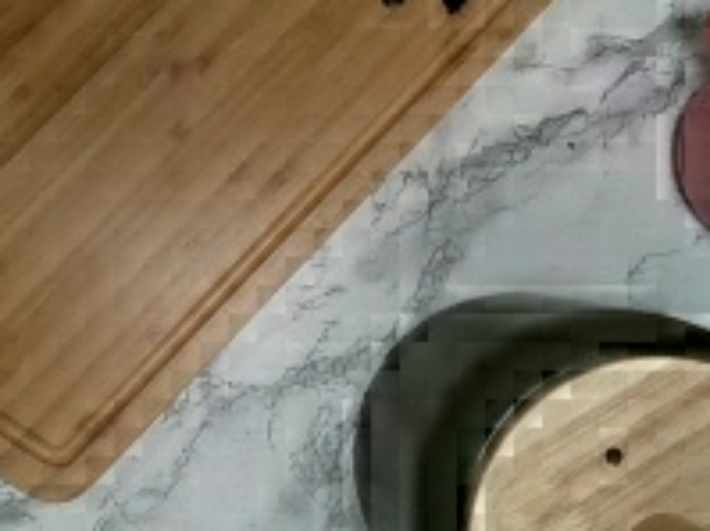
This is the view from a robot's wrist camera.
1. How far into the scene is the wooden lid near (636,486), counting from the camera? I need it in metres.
0.415
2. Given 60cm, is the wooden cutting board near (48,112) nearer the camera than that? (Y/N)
Y
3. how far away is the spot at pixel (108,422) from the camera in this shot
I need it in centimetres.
52.5
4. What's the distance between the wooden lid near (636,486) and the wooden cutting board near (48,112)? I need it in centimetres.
30.3
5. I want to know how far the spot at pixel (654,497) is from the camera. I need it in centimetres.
41.6
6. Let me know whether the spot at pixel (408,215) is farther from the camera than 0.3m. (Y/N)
Y
